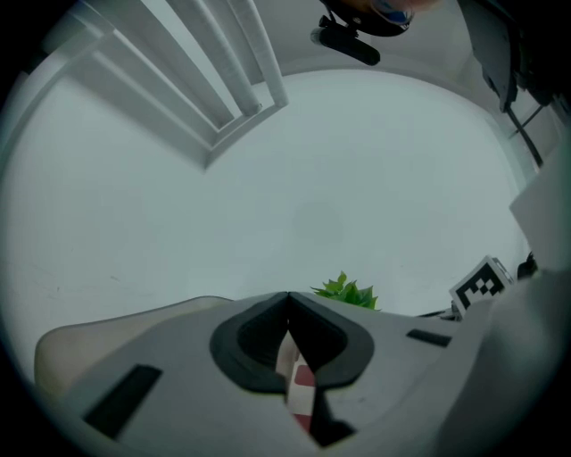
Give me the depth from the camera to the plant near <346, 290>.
36 cm
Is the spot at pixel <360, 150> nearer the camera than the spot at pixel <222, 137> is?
Yes
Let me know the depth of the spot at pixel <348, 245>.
45 cm
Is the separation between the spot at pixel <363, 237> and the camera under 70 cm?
Yes
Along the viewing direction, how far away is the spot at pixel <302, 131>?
56 cm
